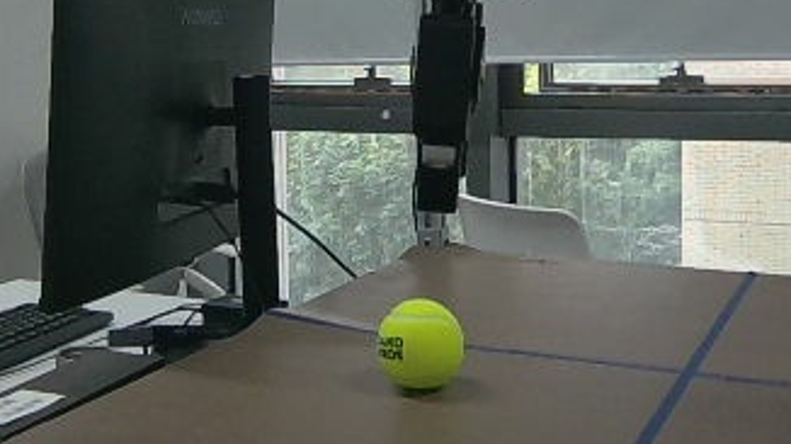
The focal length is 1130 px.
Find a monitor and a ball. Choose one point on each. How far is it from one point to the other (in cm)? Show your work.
Monitor: pixel (161, 52), depth ≈ 115.6 cm
Ball: pixel (420, 336), depth ≈ 86.5 cm
Difference across the image ≈ 33.9 cm
Depth difference = 115.6 − 86.5 = 29.1 cm
Straight-line distance = √(difference across the image² + depth difference²) = √(33.9² + 29.1²) = 44.7 cm
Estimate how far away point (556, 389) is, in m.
0.870
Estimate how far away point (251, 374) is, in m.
0.915
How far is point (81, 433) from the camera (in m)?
0.789
